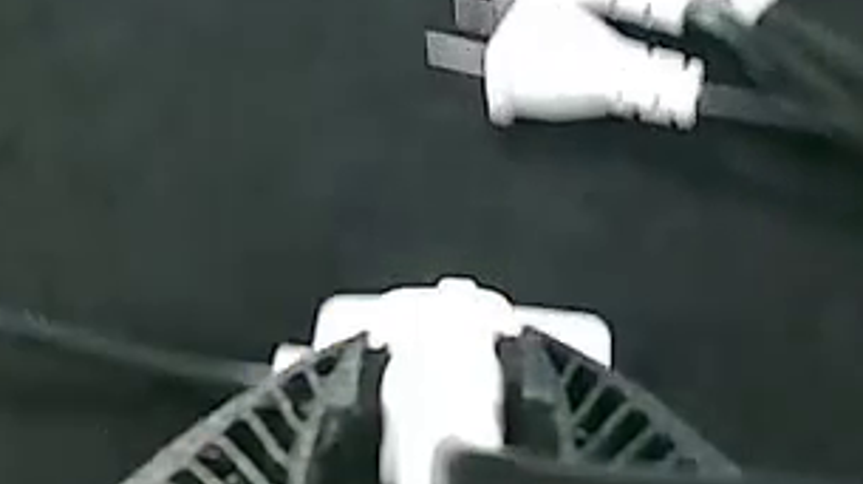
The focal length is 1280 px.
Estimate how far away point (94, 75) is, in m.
0.244
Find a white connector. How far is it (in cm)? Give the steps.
Location: (555, 63)
Edges: (431, 60), (699, 65)
Span in pixels = √((699 - 431)² + (65 - 60)²) = 268 px
Real span ≈ 5.1 cm
Distance from the camera = focal length · real span / span in pixels = 1280 · 5.1 / 268 = 24.4 cm
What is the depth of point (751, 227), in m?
0.233
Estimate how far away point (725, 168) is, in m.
0.237
